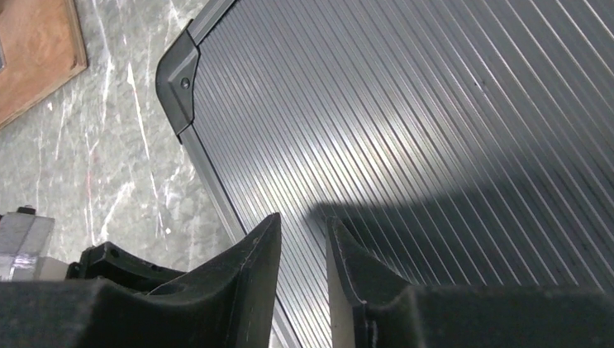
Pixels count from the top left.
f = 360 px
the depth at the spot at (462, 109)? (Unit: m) The depth is 0.131 meters.
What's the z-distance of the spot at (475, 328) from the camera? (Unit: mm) Roughly 30 millimeters.
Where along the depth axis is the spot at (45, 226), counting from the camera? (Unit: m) Roughly 0.205 meters.
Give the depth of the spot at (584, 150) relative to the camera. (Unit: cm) Roughly 11.3 centimeters.
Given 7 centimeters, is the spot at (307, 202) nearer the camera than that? Nope
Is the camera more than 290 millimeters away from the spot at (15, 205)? Yep
